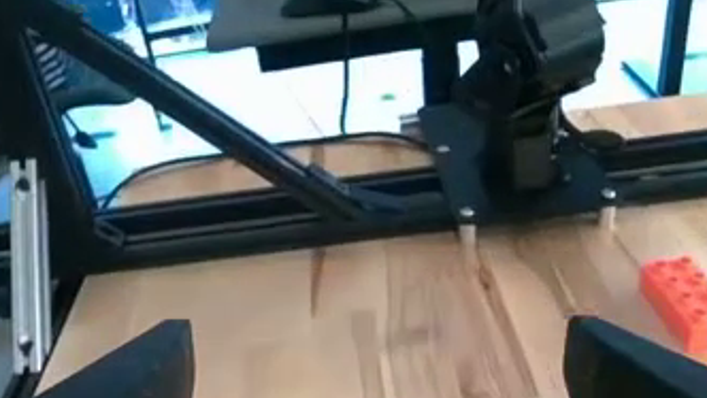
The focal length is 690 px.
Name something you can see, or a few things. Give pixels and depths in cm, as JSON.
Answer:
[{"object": "red brick", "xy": [693, 305], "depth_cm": 41.8}]

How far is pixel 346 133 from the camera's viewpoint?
718mm

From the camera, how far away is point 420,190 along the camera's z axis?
58.7 centimetres

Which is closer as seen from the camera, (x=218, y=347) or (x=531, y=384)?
(x=531, y=384)

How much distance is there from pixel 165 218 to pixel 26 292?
13.6cm

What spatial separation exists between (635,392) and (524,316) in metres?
0.38

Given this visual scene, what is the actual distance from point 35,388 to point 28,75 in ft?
0.69

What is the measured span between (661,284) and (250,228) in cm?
30.2

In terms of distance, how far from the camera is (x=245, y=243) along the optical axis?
0.55 metres

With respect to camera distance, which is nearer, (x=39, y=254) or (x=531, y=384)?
(x=531, y=384)

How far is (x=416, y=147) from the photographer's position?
673 mm

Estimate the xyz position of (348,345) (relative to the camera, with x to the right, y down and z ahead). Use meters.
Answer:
(-0.004, 0.096, 0.446)

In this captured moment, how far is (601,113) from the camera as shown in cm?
68.6

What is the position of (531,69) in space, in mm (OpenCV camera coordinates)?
(118, -87, 471)

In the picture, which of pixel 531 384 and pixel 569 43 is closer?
pixel 531 384

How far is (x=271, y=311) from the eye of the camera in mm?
484

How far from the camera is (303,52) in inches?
34.35

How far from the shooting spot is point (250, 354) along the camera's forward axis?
17.68 inches
